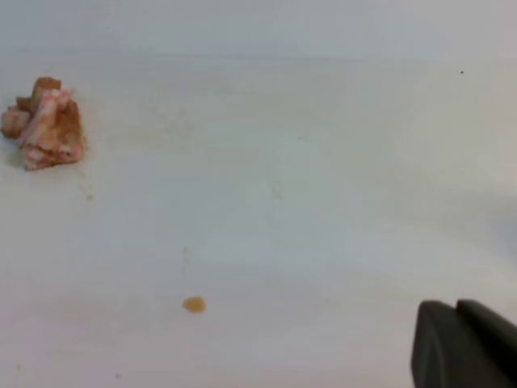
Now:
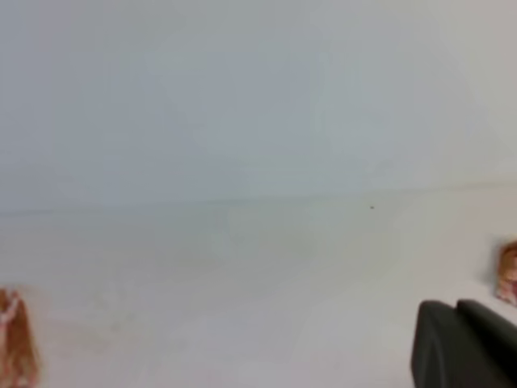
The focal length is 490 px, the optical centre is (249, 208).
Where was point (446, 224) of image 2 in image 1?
out of view
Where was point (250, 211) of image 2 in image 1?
[321, 64]
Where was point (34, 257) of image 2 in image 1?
[90, 76]
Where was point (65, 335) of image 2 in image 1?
[116, 132]
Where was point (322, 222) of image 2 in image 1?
[402, 78]
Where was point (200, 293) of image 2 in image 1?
[264, 116]
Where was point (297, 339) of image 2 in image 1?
[374, 159]
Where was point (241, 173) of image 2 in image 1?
[314, 19]
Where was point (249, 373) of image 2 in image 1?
[317, 178]
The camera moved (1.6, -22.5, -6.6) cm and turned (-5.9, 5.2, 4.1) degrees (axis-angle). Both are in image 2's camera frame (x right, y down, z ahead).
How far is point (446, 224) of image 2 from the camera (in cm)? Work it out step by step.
In image 1: out of view, so can't triangulate
Depth by eye ≈ 62.1 cm
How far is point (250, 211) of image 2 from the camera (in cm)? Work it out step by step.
In image 1: (321, 64)
Lens distortion: small
Without the rotation = (321, 64) rotated by (5.9, -5.2, -4.1) degrees = (265, 5)
Disparity in y = 5 − 211 = -206 px
Pixels from centre = 5 − 208 = -203 px
Depth = (focal length × move down − pixels from centre × move ahead) / disparity = (490 × (-22.5) − (-203) × (-6.6)) / (-206) = (-11025 − 1339.8) / (-206) = -12364.8 / (-206) = 60.0 cm
